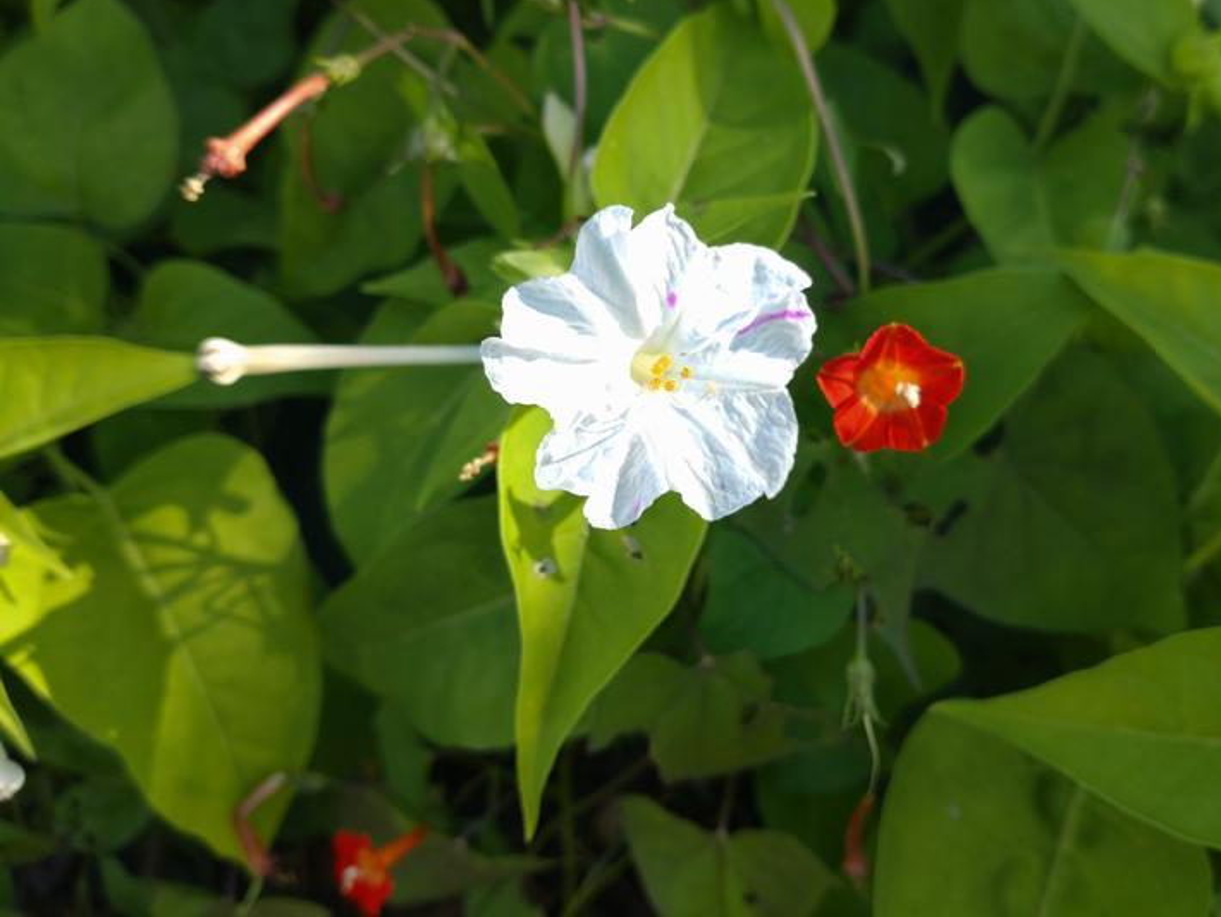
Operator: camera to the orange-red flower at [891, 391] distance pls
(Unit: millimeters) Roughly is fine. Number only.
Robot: 270
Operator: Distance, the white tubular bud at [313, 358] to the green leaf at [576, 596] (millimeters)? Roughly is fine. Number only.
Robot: 46
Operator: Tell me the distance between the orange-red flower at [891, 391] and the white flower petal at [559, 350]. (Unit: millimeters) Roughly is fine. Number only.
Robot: 48
